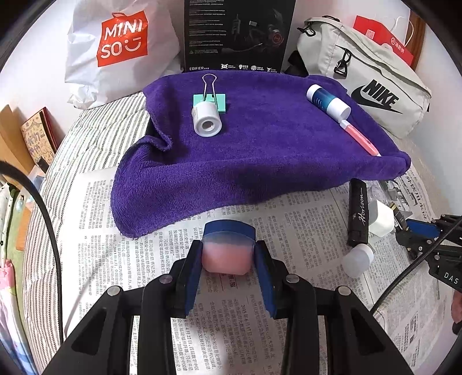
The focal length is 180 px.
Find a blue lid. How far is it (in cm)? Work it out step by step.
Pixel: (219, 226)
Edges: (204, 226), (255, 231)
Apparent span = sqrt((255 - 204)^2 + (231 - 226)^2) = 51 px
Physical span ≈ 3.5 cm
Depth = focal length * physical span / apparent span = 180 * 3.5 / 51 = 12.4 cm
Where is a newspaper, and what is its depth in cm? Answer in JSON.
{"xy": [228, 333], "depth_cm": 9.3}
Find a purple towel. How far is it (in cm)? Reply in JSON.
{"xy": [275, 145], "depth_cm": 18.2}
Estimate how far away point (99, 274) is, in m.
0.105
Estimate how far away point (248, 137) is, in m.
0.186
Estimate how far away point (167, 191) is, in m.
0.119
